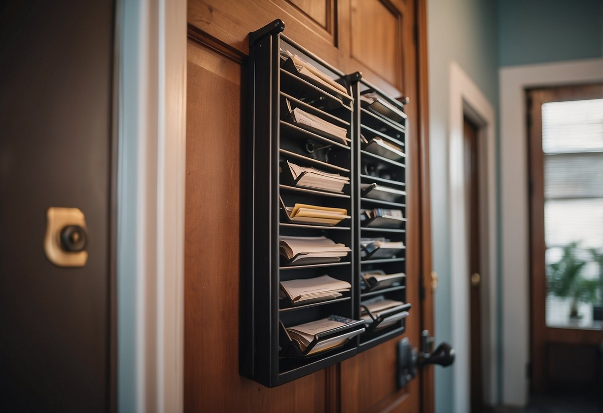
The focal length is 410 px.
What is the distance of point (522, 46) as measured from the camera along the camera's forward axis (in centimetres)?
295

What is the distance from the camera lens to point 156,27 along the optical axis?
60 cm

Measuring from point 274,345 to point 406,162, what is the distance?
0.71m

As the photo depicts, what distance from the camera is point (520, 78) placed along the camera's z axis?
2.91 meters

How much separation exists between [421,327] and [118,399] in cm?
112

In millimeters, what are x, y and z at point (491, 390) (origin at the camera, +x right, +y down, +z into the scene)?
(1259, 1225, 2736)

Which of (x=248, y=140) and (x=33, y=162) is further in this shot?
(x=248, y=140)

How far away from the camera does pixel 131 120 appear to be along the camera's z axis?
1.90 feet

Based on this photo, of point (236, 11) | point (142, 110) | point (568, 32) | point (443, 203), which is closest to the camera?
point (142, 110)

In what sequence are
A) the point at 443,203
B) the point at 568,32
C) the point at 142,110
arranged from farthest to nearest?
the point at 568,32
the point at 443,203
the point at 142,110

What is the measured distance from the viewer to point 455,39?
1.98 metres

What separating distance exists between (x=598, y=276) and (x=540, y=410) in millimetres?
993

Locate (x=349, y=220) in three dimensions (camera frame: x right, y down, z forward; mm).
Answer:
(106, 30, 910)

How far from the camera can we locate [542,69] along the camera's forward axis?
288 cm

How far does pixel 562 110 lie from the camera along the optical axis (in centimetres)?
290

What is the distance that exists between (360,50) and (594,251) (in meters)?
2.60

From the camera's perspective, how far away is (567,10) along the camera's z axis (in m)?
2.87

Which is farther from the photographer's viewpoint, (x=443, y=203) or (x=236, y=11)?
(x=443, y=203)

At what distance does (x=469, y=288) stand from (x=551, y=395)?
1.20 m

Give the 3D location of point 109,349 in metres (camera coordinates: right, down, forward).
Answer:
(-0.26, 0.19, 0.56)

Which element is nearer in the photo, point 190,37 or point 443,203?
point 190,37

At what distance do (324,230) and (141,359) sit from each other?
477 mm

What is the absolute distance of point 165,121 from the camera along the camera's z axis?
592mm
